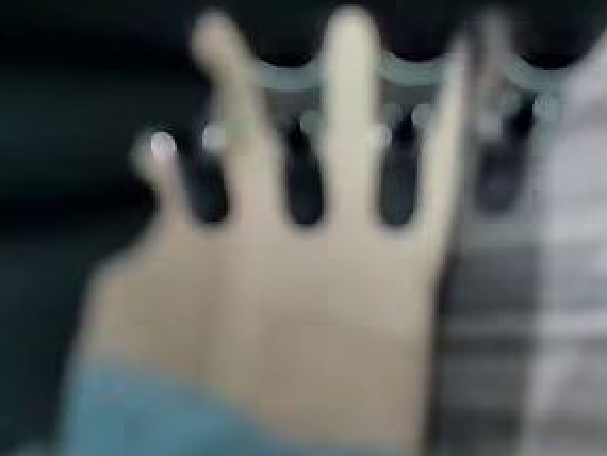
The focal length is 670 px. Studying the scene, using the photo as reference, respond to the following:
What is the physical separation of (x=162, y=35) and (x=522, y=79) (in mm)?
59

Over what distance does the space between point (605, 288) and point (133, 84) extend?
16.30 inches

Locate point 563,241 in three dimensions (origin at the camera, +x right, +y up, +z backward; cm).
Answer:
(17.9, -0.9, -45.1)

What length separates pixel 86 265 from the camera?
74 millimetres

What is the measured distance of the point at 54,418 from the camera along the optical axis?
87 mm

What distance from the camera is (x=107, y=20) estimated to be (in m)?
0.060

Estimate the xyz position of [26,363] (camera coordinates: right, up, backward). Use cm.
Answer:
(-3.0, -1.5, -7.5)

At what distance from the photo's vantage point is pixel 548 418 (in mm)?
416

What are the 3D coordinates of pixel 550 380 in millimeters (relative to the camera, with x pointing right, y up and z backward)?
(164, -100, -424)

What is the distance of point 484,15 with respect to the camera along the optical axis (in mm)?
91

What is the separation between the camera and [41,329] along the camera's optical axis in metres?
0.073

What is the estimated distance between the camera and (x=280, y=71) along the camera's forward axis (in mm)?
119

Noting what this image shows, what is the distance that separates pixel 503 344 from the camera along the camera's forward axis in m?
0.458

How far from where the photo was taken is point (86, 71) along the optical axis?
62 mm
